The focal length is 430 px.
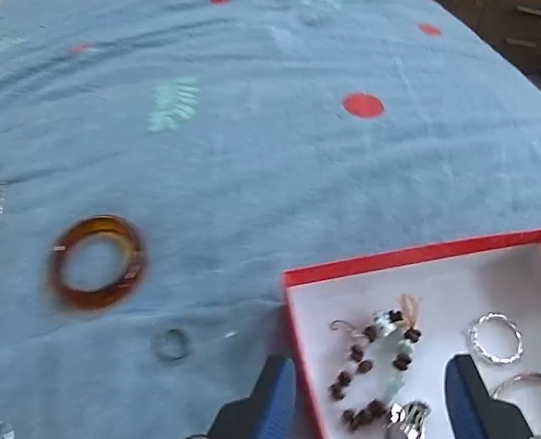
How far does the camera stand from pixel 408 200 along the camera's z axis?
348 millimetres

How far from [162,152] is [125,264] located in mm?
126

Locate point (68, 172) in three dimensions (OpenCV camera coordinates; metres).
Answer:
(-0.189, -0.045, 0.368)

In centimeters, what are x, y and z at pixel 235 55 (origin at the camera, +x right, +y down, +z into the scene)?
(-5.2, -20.6, 52.2)

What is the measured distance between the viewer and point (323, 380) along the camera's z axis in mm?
247

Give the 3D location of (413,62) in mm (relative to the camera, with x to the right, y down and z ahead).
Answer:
(183, -215, 534)

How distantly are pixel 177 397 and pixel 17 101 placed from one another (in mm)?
426

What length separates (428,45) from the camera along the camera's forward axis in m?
0.588

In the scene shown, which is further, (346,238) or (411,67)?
(411,67)

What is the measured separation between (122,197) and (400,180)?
0.239 m

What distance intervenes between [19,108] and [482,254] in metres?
0.517

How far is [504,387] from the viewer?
0.234m

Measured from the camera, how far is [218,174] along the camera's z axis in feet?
1.209

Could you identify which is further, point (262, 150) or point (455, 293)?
point (262, 150)

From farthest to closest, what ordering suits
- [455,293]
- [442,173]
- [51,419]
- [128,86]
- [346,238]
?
[128,86]
[442,173]
[346,238]
[455,293]
[51,419]

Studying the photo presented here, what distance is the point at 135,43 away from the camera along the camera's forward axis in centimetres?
54.9

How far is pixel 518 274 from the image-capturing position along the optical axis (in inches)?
11.38

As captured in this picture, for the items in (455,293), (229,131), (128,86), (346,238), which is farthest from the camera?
(128,86)

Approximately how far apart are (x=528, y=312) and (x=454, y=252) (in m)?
0.077

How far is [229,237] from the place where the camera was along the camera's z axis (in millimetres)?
320

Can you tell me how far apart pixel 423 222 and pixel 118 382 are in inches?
10.07

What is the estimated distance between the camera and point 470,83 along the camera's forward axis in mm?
504

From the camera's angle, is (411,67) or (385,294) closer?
(385,294)
